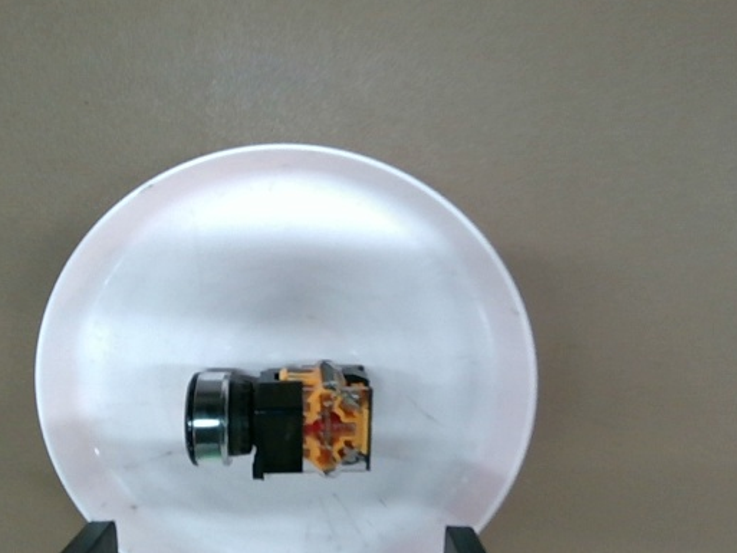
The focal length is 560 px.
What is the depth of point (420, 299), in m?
0.213
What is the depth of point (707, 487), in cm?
23.4
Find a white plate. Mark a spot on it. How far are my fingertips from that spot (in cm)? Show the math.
Where the fingertips would meet: pixel (285, 539), depth: about 16.4 cm
White plate: pixel (259, 256), depth: about 20.9 cm
Forward = object depth - fingertip depth = 20.9 - 16.4 = 4.5 cm
Right of the fingertips: about -1.3 cm
Down from the fingertips: about -9.0 cm
Distance = sqrt(forward^2 + right^2 + down^2) = sqrt(4.5^2 + (-1.3)^2 + (-9.0)^2) = 10.1 cm
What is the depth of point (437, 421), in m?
0.225
